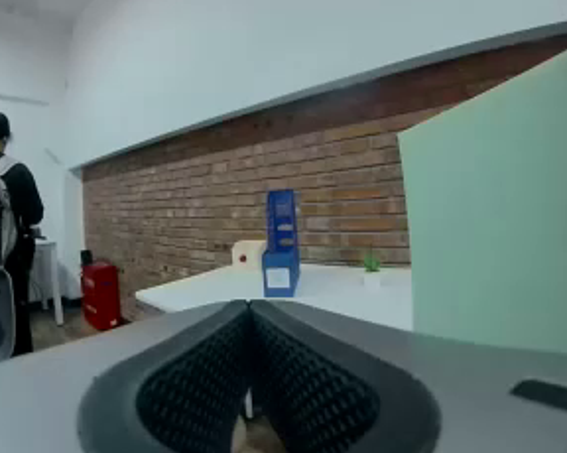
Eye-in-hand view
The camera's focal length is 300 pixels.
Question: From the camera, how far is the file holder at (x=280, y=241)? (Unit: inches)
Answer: Roughly 42.8 in.

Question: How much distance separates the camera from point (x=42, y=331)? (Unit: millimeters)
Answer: It's about 2173 mm away.

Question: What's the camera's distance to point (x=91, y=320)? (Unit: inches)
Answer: It's about 95.1 in away.

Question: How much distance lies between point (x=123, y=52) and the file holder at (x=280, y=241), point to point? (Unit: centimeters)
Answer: Around 194.2 cm, point to point.

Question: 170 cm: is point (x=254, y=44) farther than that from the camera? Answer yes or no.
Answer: No

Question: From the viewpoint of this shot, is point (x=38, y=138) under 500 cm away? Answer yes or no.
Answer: Yes

